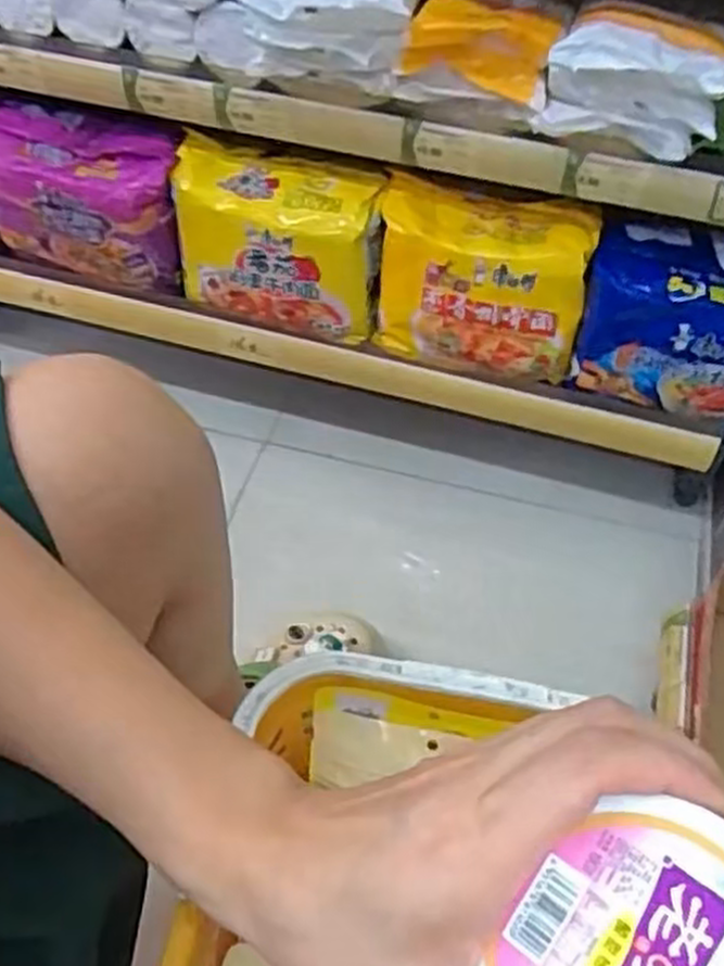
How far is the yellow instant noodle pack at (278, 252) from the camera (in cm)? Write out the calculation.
Endpoints: (174, 215), (378, 257)
Real size: about 20.7 cm
Size in pixels = sqrt((378 - 174)^2 + (257 - 215)^2) = 208 px
Focal length: about 850 px
Depth = focal length * real size / size in pixels = 850 * 20.7 / 208 = 84.6 cm
